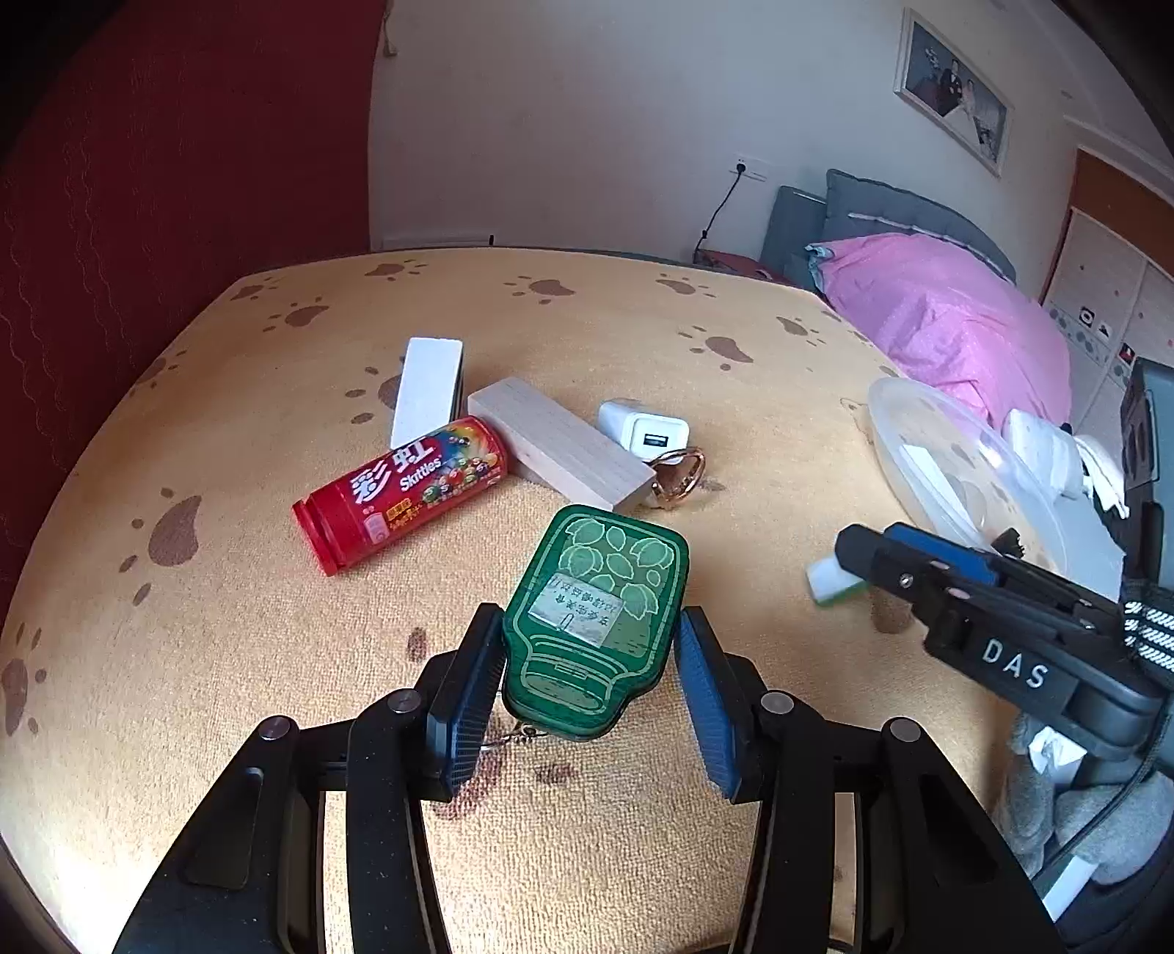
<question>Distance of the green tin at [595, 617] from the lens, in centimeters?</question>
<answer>11.1 cm</answer>
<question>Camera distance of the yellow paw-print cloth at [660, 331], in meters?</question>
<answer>0.341 m</answer>
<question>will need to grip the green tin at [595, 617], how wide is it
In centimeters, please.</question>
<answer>4.1 cm</answer>
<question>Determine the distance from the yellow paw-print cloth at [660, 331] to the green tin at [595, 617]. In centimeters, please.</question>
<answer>28.7 cm</answer>
